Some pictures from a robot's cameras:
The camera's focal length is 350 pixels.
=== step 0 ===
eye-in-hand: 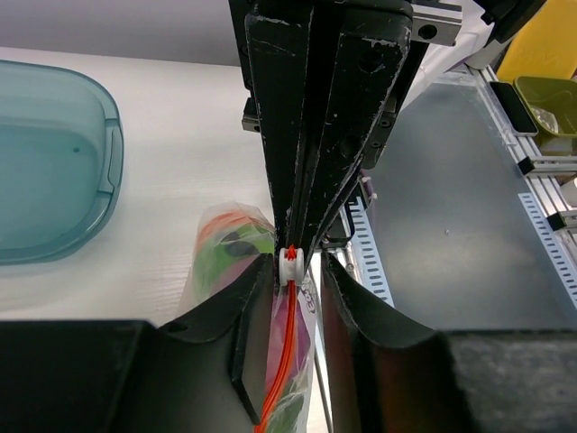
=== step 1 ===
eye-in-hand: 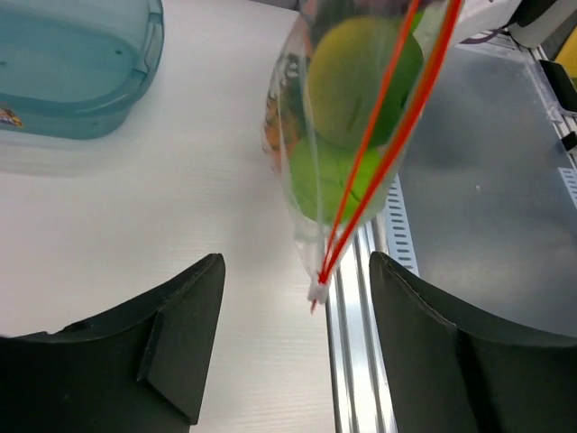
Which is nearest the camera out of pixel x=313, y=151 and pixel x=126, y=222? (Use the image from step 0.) Pixel x=313, y=151
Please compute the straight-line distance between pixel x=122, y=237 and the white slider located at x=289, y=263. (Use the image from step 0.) 352 mm
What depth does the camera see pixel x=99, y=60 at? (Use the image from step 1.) 474 mm
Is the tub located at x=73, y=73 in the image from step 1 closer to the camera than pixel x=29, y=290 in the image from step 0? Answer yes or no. No
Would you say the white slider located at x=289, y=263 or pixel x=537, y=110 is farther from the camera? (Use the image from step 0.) Pixel x=537, y=110
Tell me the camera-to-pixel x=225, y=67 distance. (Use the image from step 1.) 530 mm
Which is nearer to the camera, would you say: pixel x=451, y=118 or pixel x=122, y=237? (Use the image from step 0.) Pixel x=122, y=237
